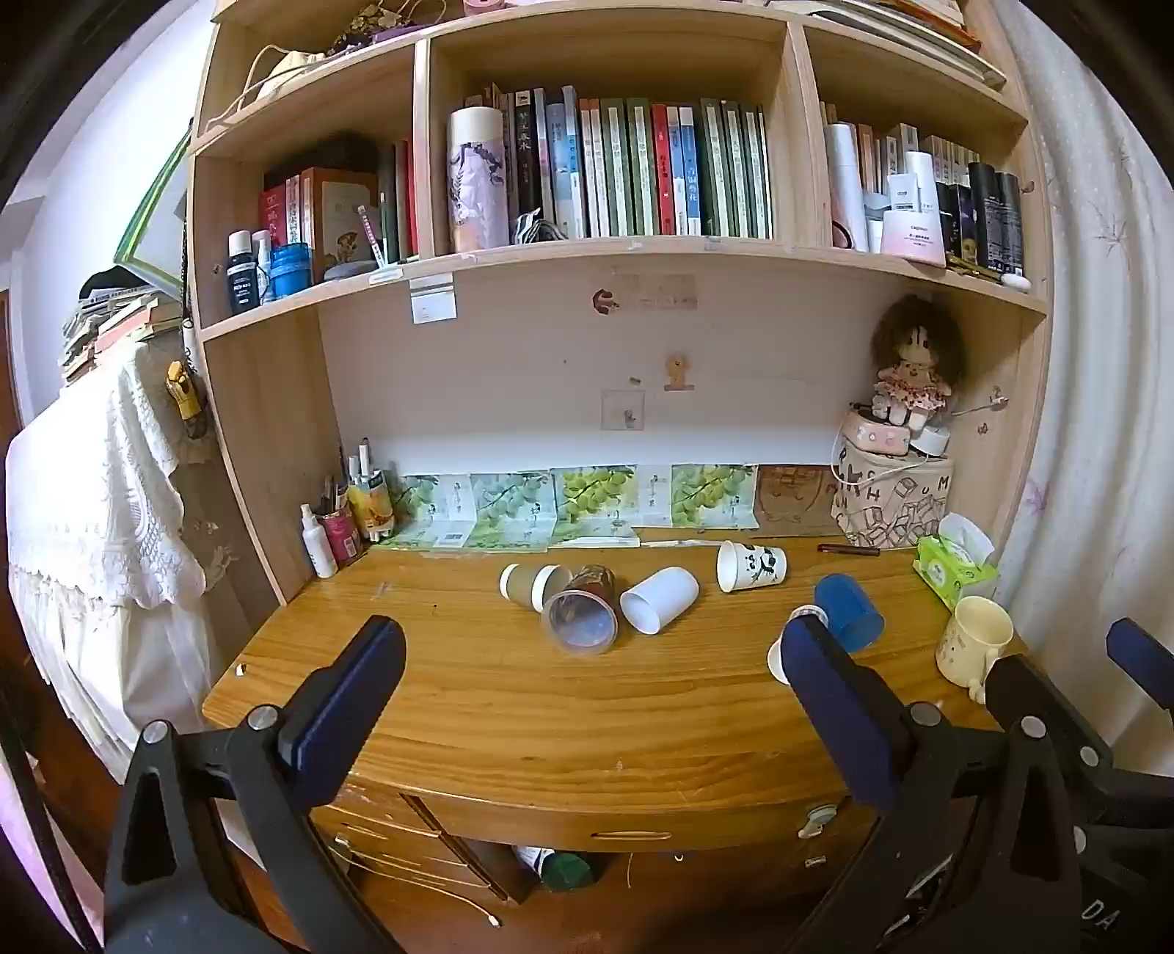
Switching this landscape shot to portrait by rotating it 90 degrees to the right, is the blue cup located at <853, 621> above or below the white cup located at <670, 591>?

below

After a horizontal flip of the image, would the white cup located at <670, 591> sit on the left side of the blue cup located at <853, 621>?

no

